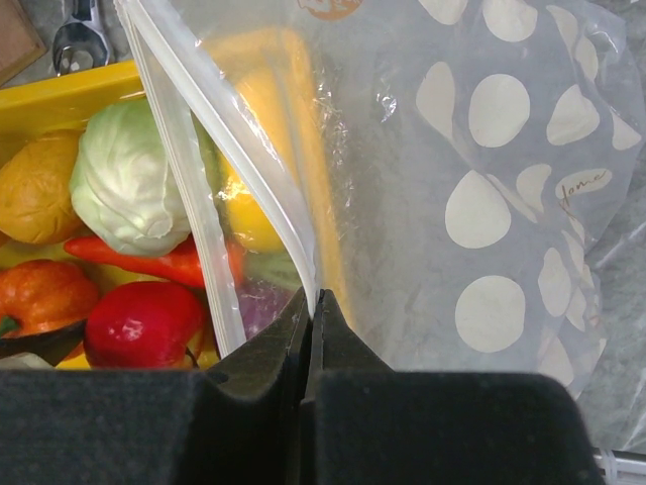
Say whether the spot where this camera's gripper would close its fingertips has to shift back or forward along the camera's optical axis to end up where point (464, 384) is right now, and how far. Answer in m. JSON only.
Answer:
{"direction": "back", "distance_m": 0.117}

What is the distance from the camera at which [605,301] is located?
1.006ft

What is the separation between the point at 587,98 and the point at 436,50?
10.5cm

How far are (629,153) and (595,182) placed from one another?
0.03 meters

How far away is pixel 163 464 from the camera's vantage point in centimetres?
3.0

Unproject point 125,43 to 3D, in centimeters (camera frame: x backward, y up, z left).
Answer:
(-32.7, 14.8, 14.7)

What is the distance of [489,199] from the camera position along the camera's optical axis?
0.28m

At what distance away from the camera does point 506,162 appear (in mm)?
294

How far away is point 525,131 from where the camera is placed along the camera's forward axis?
290 millimetres

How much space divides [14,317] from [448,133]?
13.06 inches

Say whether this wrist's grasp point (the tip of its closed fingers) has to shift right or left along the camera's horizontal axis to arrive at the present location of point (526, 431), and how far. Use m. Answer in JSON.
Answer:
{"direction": "right", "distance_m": 0.017}

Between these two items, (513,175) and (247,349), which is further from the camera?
(513,175)

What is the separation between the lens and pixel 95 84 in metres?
0.27

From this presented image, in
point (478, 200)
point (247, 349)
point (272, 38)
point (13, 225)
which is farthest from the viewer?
point (13, 225)

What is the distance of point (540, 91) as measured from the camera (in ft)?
0.94

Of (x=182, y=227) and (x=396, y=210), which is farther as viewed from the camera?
(x=396, y=210)

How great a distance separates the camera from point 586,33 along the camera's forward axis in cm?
27.9

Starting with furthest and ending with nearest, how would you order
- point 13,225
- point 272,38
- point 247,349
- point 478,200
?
point 13,225 → point 478,200 → point 272,38 → point 247,349

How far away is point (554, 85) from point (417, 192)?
0.12m

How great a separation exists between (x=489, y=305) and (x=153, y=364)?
219 mm

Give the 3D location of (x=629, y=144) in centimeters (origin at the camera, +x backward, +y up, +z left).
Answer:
(-28.6, 6.5, -20.5)

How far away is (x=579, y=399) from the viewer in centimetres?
32.2

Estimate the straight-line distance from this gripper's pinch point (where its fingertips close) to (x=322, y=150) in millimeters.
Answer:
134

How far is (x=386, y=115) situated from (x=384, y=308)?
0.13 metres

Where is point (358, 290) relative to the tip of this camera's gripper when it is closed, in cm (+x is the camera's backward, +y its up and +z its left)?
(-14.3, -1.4, -2.7)

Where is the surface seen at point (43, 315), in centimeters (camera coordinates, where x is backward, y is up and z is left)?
(-31.2, -5.2, 19.8)

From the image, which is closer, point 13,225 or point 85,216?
point 85,216
